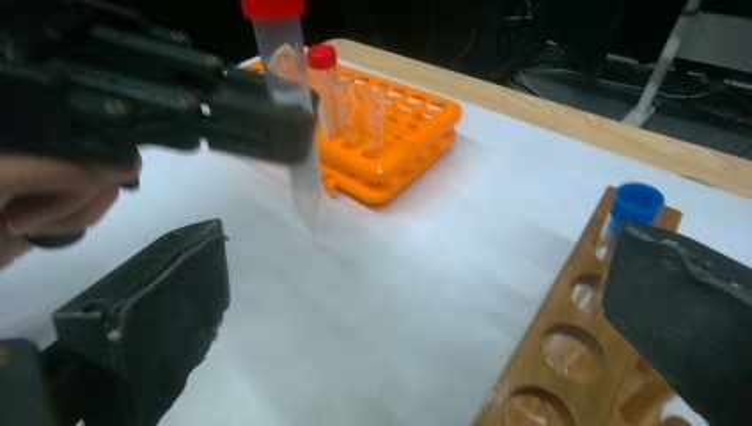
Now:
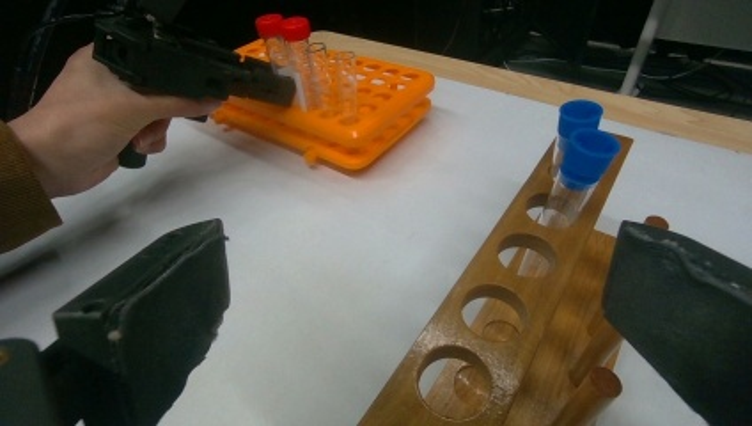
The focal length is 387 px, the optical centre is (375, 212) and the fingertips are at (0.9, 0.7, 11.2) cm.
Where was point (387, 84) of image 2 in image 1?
[413, 112]
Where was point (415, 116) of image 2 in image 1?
[440, 146]
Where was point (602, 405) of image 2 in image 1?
out of view
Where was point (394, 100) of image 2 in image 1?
[421, 132]
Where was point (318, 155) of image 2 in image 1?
[337, 184]
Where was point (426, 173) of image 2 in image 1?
[451, 210]
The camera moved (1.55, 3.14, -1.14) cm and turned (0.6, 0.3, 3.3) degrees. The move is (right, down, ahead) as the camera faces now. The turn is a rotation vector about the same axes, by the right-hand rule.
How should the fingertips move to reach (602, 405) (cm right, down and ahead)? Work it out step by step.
In image 1: out of view, so can't triangulate
Estimated depth: about 12.8 cm
Right of the camera = (x - centre x) * depth / focal length = (602 - 375) * 12.8 / 387 = 7.5 cm
Down from the camera = (y - centre y) * depth / focal length = (405 - 212) * 12.8 / 387 = 6.4 cm
From the fingertips = (right, down, depth) - fingertips = (7.5, 6.4, 12.8) - (0.9, 0.7, 11.2) = (6.6, 5.7, 1.6) cm
If I closed now, would that point be between the fingertips? no
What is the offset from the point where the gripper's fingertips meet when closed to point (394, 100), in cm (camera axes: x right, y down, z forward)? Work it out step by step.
In image 1: (421, 132)
Lens distortion: small
Without the rotation = (421, 132) rotated by (-0.6, -0.3, -3.3) degrees = (414, 134)
Parallax in y = 134 - 100 = 34 px
Pixels from centre = 134 - 212 = -78 px
Depth = (focal length * move down - pixels from centre * move ahead) / parallax = (387 * 3.14 - (-78) * (-1.14)) / 34 = (1215.18 - 88.92) / 34 = 1126.26 / 34 = 33.1 cm
Right of the camera = (x - centre x) * depth / focal length = (394 - 375) * 33.1 / 387 = 1.6 cm
Down from the camera = (y - centre y) * depth / focal length = (100 - 212) * 33.1 / 387 = -9.6 cm
From the fingertips = (right, down, depth) - fingertips = (1.6, -9.6, 33.1) - (0.9, 0.7, 11.2) = (0.7, -10.3, 21.9) cm
If I closed now, would that point be between the fingertips? no
